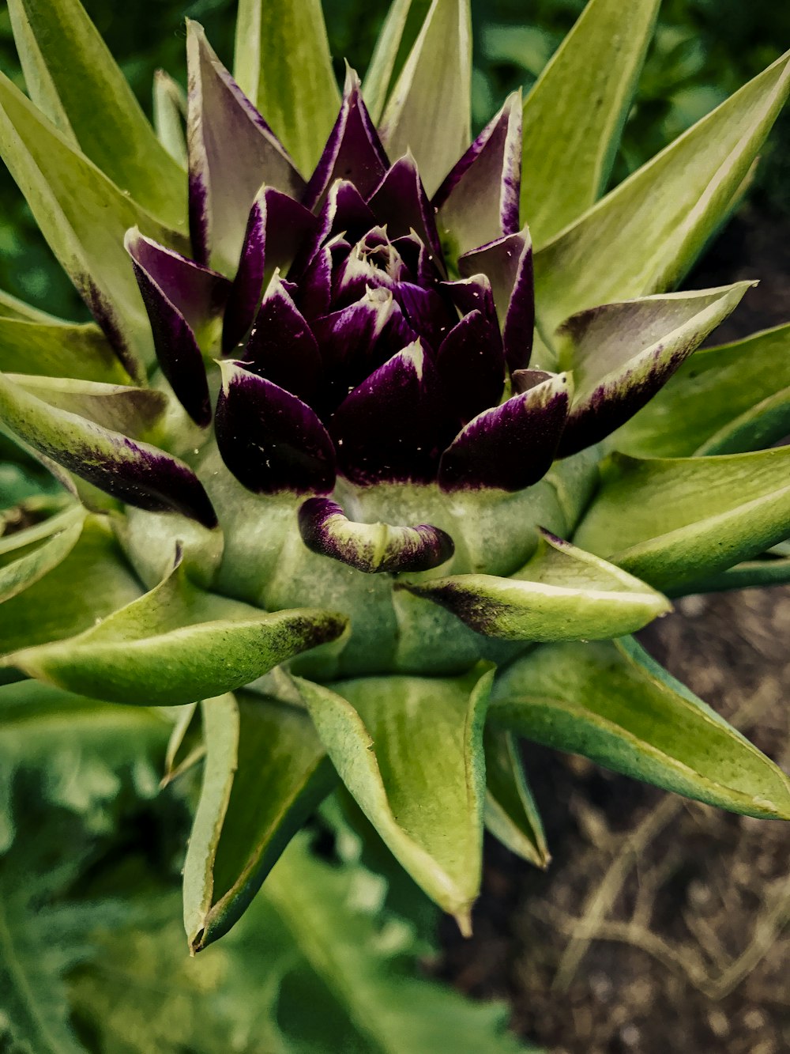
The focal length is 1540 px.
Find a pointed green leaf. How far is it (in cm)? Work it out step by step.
Position in the image: (248, 806)
Edges: (201, 950), (281, 703)
Size in the image = √((281 - 201)² + (950 - 703)²) = 260 px
Actual size ≈ 4.4 cm
Depth = focal length · actual size / size in the image = 1540 · 4.4 / 260 = 26.1 cm
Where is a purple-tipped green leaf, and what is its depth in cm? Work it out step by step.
Position in the image: (550, 598)
Edges: (398, 586), (668, 601)
Size in the image = √((668 - 398)² + (601 - 586)²) = 270 px
Actual size ≈ 4.1 cm
Depth = focal length · actual size / size in the image = 1540 · 4.1 / 270 = 23.4 cm
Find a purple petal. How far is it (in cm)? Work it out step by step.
Position in the image: (227, 155)
Edges: (195, 22), (235, 262)
Size in the image = √((235 - 195)² + (262 - 22)²) = 243 px
Actual size ≈ 4.3 cm
Depth = focal length · actual size / size in the image = 1540 · 4.3 / 243 = 27.3 cm
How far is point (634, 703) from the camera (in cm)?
27.0
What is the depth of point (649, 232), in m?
0.286
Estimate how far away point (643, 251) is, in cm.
28.6
